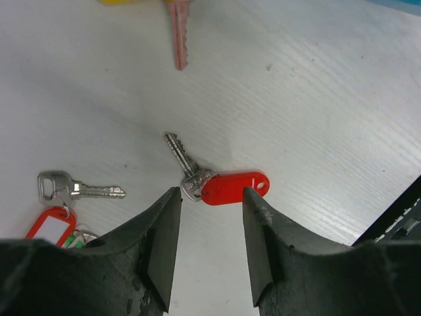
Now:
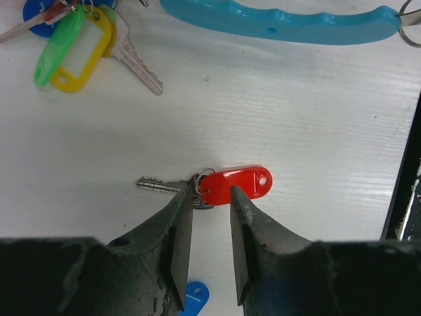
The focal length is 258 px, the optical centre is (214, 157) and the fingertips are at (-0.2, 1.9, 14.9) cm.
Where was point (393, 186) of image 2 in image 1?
[363, 231]
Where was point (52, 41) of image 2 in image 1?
out of view
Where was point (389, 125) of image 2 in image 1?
[389, 182]
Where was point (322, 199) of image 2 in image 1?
[304, 218]
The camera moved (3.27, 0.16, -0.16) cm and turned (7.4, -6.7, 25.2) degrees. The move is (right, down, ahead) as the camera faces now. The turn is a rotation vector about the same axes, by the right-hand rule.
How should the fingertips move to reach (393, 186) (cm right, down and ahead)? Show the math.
Same point in image 1: (363, 231)
Lens distortion: small
Without the rotation = (363, 231) rotated by (-7.4, 6.7, -25.2) degrees = (439, 188)
Disparity in x = 439 - 393 = 46 px
Pixels from centre = 439 - 214 = 225 px
Depth = (focal length * move right - pixels from centre * move ahead) / disparity = (258 * 3.27 - 225 * (-0.16)) / 46 = (843.66 - (-36)) / 46 = 879.66 / 46 = 19.1 cm
Right of the camera ≈ 13.4 cm
Down from the camera ≈ 2.2 cm
From the fingertips = (right, down, depth) - fingertips = (13.4, 2.2, 19.1) - (-0.2, 1.9, 14.9) = (13.6, 0.3, 4.2) cm
Between the fingers? no
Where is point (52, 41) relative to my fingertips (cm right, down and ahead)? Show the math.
Same point in image 1: out of view, so can't triangulate
Depth by eye ≈ 13.4 cm
Right of the camera = (x - centre x) * depth / focal length = (52 - 214) * 13.4 / 258 = -8.4 cm
Down from the camera = (y - centre y) * depth / focal length = (41 - 157) * 13.4 / 258 = -6.0 cm
From the fingertips = (right, down, depth) - fingertips = (-8.4, -6.0, 13.4) - (-0.2, 1.9, 14.9) = (-8.2, -7.9, -1.5) cm
Between the fingers? no
